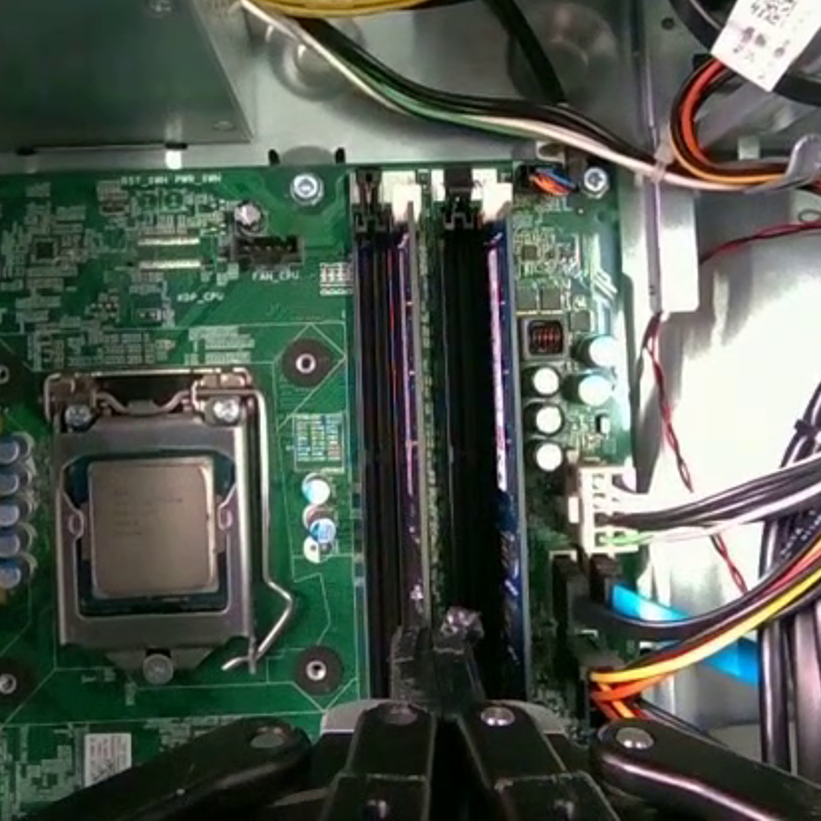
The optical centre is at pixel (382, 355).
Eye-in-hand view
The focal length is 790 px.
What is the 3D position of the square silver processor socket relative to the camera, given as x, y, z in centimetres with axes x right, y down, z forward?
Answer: (-5.4, 3.6, 18.7)
